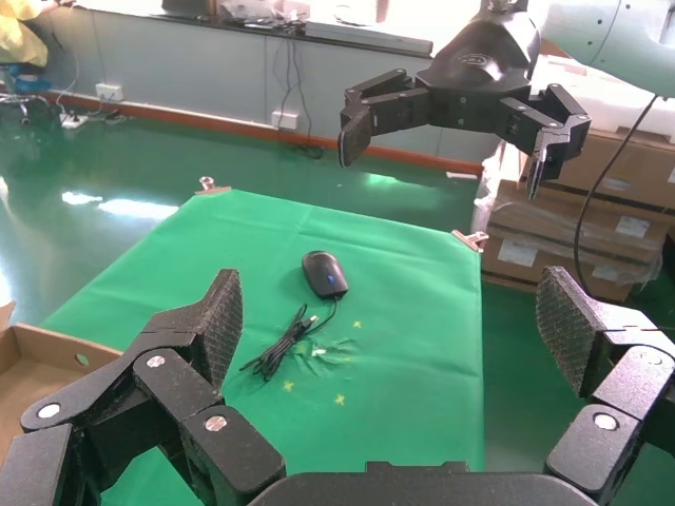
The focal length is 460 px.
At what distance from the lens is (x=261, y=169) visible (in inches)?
107.42

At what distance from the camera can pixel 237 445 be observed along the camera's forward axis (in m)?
0.083

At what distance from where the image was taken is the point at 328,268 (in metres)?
0.706

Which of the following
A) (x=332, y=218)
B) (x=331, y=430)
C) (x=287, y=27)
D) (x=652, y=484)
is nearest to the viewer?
(x=331, y=430)

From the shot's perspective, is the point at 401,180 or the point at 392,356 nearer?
the point at 392,356

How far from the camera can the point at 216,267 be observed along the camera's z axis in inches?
29.01

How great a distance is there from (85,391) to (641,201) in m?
1.766

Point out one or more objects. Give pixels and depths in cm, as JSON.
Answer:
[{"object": "mouse", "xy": [325, 273], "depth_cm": 69.7}]

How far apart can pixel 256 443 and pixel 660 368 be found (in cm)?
8.9

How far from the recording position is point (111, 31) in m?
2.931

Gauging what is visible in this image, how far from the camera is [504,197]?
166.6 centimetres

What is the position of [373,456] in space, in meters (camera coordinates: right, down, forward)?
(0.039, 0.215, 0.479)

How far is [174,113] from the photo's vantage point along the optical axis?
3.124m

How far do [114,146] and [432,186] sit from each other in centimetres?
197.0

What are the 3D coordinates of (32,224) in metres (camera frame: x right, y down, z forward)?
(-1.391, -0.132, 2.157)

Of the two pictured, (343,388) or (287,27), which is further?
(287,27)

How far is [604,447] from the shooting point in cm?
7.7

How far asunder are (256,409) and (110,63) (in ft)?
10.511
